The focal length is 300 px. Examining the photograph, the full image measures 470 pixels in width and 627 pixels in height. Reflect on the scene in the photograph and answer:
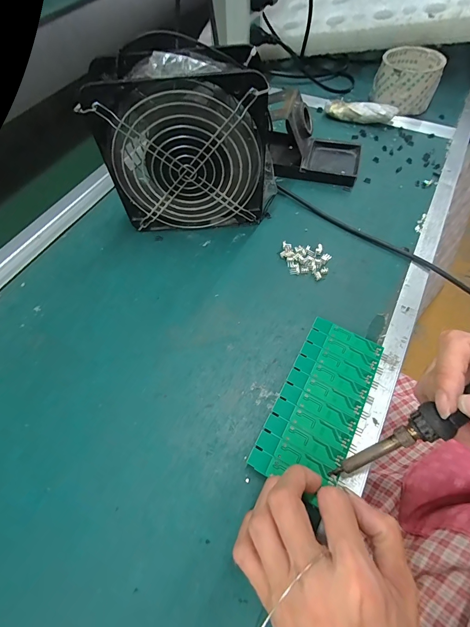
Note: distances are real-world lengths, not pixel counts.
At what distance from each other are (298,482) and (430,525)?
0.796ft

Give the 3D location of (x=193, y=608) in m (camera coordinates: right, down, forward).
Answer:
(-0.026, 0.187, 0.191)

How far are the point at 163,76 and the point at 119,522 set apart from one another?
1.079 ft

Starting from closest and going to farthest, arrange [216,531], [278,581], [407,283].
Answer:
1. [278,581]
2. [216,531]
3. [407,283]

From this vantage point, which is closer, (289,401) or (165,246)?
(289,401)

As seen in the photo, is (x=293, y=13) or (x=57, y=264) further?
(x=293, y=13)

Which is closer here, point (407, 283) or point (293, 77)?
point (407, 283)

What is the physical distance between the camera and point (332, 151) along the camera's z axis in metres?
0.414

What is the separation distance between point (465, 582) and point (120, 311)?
0.391 metres

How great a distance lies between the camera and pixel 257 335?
0.939 feet

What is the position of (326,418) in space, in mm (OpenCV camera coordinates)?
(71, 82, 236)

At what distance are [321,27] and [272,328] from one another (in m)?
0.525

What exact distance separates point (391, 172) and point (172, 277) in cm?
31.4

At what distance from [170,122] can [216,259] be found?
0.132m

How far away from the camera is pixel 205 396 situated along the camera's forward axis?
25.7 centimetres

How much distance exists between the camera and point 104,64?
260 mm

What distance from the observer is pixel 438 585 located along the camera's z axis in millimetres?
268

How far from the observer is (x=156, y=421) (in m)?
0.247

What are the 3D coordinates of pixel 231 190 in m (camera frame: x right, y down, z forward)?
(-0.004, -0.126, 0.315)

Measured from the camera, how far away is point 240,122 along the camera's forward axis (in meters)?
0.259

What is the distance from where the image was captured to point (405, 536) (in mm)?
321

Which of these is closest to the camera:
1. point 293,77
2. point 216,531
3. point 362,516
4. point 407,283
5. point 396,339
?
point 362,516

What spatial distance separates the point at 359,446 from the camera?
0.757 ft
